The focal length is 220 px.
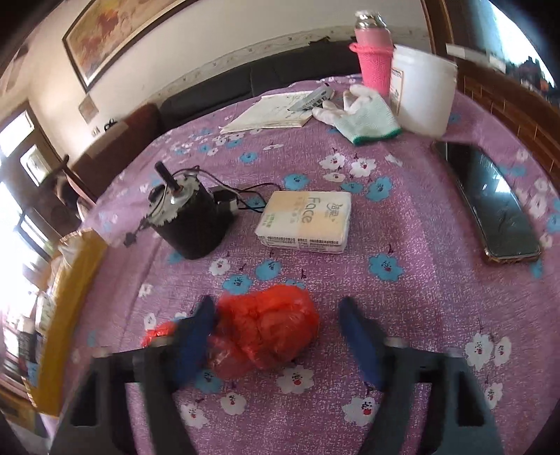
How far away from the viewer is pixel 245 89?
1.137m

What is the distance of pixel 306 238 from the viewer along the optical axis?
142mm

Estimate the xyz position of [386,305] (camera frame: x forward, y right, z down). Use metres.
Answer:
(0.113, 0.066, 0.038)

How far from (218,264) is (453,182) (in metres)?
0.227

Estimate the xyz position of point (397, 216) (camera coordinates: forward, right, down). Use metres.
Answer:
(0.145, 0.093, -0.019)

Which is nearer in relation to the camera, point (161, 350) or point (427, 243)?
point (161, 350)

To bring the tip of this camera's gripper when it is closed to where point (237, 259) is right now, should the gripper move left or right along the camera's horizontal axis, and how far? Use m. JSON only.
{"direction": "left", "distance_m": 0.033}

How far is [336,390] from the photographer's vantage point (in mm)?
93

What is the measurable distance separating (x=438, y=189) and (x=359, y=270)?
4.37 inches

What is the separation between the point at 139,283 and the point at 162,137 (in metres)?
0.622

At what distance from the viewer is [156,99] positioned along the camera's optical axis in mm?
1380

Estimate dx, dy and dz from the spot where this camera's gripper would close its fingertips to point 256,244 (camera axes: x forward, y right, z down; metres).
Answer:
(0.045, -0.017, -0.035)

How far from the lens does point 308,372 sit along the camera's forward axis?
0.104 metres

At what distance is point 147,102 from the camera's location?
4.568ft

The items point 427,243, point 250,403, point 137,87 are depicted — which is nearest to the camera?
point 250,403

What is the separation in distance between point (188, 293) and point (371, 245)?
14.7cm

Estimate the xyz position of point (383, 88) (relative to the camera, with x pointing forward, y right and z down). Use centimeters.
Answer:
(28.2, 19.5, -28.0)

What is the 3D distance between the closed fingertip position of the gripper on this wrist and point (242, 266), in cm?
4.8

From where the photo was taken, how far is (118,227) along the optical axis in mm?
291

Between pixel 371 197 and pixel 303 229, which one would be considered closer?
pixel 303 229

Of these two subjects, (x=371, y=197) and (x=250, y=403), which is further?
(x=371, y=197)

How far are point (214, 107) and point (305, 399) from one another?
5.274 ft

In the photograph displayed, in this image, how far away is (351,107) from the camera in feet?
0.759

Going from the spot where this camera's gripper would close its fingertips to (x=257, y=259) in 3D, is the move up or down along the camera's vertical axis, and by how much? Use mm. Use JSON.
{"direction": "up", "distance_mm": 23}

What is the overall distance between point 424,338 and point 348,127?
225mm

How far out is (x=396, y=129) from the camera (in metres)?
0.183

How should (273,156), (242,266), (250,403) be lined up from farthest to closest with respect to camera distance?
(273,156)
(242,266)
(250,403)
